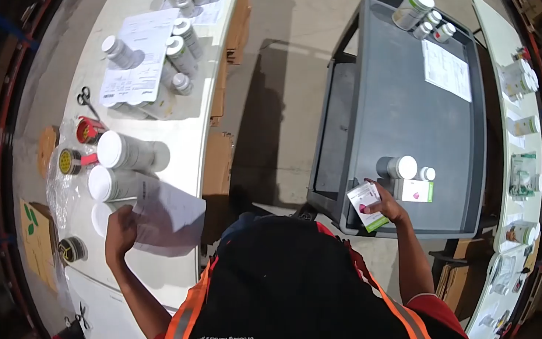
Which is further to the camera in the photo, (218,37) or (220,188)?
(220,188)

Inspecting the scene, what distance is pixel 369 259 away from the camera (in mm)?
1406

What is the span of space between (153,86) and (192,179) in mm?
307

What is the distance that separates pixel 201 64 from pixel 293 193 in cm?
95.9

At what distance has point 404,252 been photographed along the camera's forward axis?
45.7 cm

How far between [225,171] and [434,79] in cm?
100.0

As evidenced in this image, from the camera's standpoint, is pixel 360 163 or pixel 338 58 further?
pixel 338 58

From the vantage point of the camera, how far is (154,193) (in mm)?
491

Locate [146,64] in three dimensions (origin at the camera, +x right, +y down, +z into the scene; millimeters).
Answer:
(-342, -271, 495)

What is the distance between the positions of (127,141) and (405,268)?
0.780 metres

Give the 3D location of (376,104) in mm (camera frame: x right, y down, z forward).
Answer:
(359, -218, 691)

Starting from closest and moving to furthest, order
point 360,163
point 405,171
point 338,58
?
point 405,171, point 360,163, point 338,58

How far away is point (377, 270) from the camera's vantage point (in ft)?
4.441

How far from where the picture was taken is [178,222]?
0.575 meters

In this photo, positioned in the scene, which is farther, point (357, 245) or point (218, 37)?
point (357, 245)

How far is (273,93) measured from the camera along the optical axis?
1390mm

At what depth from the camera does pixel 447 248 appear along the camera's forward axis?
1.326 metres

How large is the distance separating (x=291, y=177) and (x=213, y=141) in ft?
1.980

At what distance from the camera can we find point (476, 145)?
66.6 cm

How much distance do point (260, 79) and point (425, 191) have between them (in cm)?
117.3

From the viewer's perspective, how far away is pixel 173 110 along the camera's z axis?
2.209 ft

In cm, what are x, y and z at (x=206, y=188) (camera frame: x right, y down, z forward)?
(-28.9, 8.7, 98.4)

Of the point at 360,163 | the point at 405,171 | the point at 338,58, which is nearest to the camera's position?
the point at 405,171
